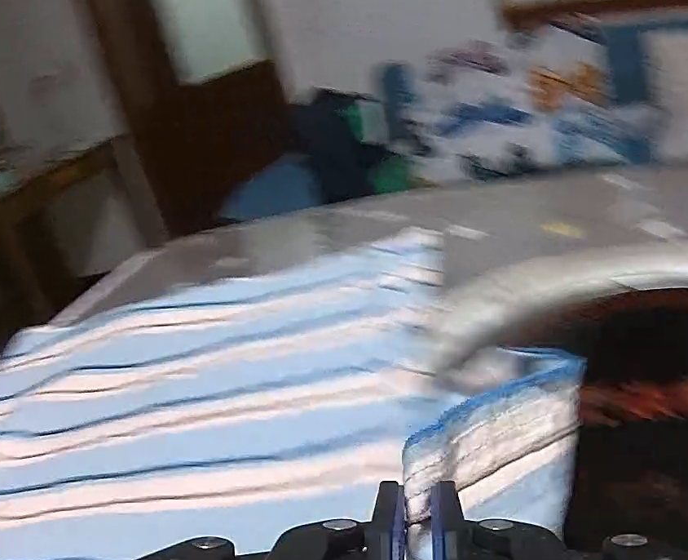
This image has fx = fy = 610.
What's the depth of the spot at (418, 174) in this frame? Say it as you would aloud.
One hundred seventy-one centimetres
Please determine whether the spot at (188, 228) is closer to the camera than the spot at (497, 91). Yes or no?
No
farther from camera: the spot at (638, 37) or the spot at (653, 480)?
The spot at (638, 37)
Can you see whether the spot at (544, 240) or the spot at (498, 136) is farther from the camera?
The spot at (498, 136)
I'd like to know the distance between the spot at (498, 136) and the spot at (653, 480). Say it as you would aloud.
One hundred fifty-four centimetres
